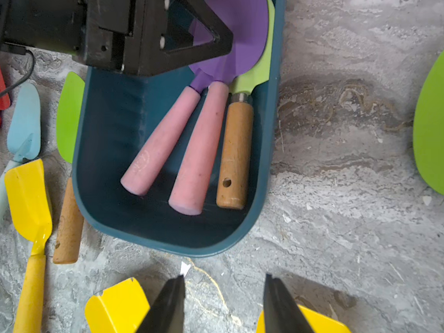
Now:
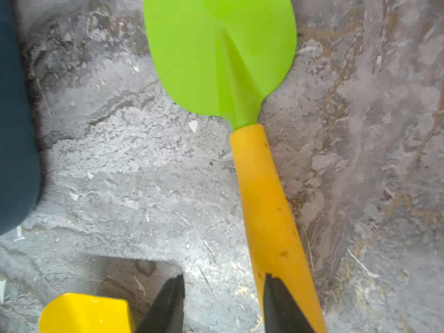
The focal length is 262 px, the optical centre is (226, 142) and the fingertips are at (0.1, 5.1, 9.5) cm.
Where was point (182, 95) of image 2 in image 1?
[430, 175]
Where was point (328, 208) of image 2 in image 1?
out of view
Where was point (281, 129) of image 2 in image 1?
out of view
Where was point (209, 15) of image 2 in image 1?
out of view
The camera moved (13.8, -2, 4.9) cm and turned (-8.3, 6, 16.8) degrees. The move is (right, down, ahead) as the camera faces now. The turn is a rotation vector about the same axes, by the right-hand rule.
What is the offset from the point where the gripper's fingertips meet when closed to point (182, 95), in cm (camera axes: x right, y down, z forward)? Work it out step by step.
In image 1: (430, 175)
Lens distortion: small
Corrected for the turn = (430, 175) rotated by (8.3, -6, -16.8) degrees = (386, 84)
Shift in x = 386 - 182 = 204 px
Pixels from centre = 386 - 226 = 160 px
Depth = (focal length × move right - pixels from centre × move ahead) / shift = (262 × 13.8 - 160 × 4.9) / 204 = (3615.6 - 784) / 204 = 2831.6 / 204 = 13.9 cm
Right of the camera ≈ -2.3 cm
Down from the camera ≈ -2.3 cm
From the fingertips = (right, down, depth) - fingertips = (-2.3, -2.3, 13.9) - (0.1, 5.1, 9.5) = (-2.4, -7.4, 4.4) cm
Would the fingertips close on that exact spot? no
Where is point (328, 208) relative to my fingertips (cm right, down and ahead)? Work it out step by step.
In image 1: out of view, so can't triangulate
Depth by eye ≈ 12.8 cm
Right of the camera ≈ 5.0 cm
Down from the camera ≈ 3.0 cm
From the fingertips = (right, down, depth) - fingertips = (5.0, 3.0, 12.8) - (0.1, 5.1, 9.5) = (4.9, -2.1, 3.3) cm
Would the fingertips close on that exact spot? no
